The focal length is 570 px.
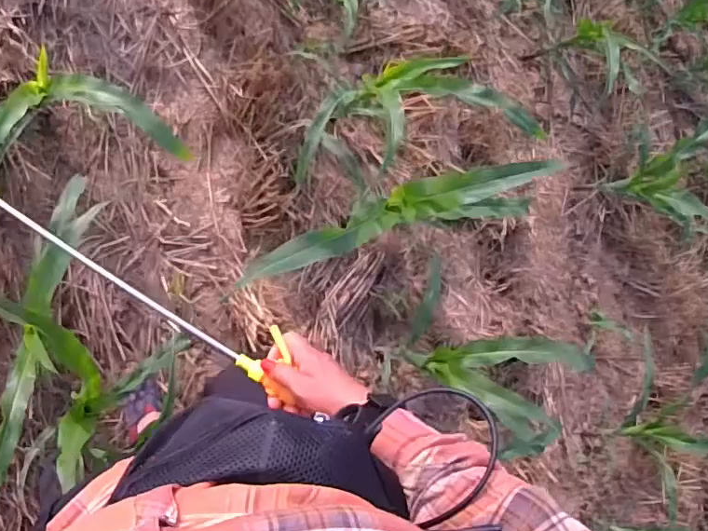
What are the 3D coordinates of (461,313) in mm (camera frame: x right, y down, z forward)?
(257, 113, 1328)

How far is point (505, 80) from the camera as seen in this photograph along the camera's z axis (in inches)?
61.61

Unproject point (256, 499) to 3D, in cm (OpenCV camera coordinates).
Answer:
(-5.2, 14.6, 33.2)

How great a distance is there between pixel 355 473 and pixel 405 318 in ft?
3.162

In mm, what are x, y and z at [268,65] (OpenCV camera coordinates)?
(-170, -421, 1151)

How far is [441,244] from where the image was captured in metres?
1.360

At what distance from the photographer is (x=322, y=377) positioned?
543mm

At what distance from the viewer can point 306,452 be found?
38.8cm

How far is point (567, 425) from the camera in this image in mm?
1522

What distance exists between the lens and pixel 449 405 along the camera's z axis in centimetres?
130.5

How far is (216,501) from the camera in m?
0.325

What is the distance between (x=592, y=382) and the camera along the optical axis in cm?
170.1

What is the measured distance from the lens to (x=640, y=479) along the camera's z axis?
169.1 cm
